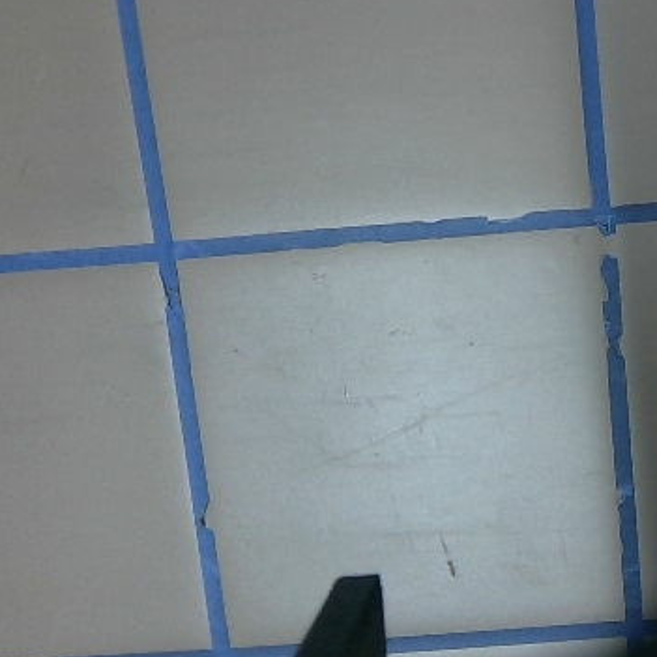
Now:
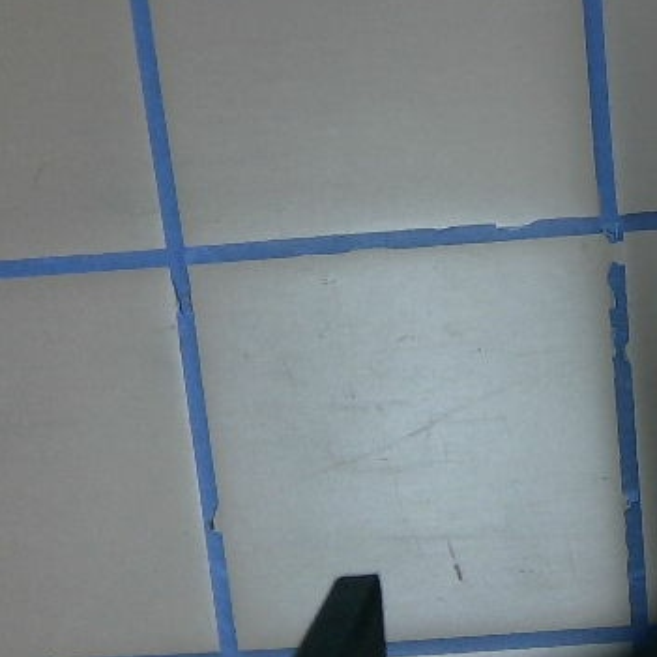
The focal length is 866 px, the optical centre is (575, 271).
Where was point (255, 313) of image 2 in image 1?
[245, 308]
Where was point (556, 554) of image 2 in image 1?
[551, 550]
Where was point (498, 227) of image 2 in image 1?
[490, 220]
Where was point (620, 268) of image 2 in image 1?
[613, 261]
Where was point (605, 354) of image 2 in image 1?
[598, 348]
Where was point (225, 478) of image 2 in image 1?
[216, 474]
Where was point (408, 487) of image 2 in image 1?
[401, 483]
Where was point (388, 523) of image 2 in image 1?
[381, 519]
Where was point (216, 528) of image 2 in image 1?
[207, 525]
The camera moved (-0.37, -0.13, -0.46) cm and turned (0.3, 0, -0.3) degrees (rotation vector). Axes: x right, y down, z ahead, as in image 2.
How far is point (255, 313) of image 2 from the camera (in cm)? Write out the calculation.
In image 1: (245, 308)
Lens distortion: small
With the camera's turn undone = (245, 308) rotated by (-0.3, 0, 0.3) degrees = (245, 311)
Parallax in x = 245 − 255 = -10 px
Pixels from centre = 245 − 575 = -330 px
Depth = (focal length × move right − pixels from centre × move ahead) ÷ parallax = (866 × (-0.37) − (-330) × (-0.46)) ÷ (-10) = (-320.42 − 151.8) ÷ (-10) = -472.22 ÷ (-10) = 47.2 cm
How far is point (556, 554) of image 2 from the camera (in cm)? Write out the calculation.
In image 1: (551, 550)
Lens distortion: small
With the camera's turn undone = (551, 550) rotated by (-0.3, 0, 0.3) degrees = (549, 555)
Parallax in x = 549 − 556 = -7 px, too small to triangulate
Estimated depth ≈ 49.6 cm
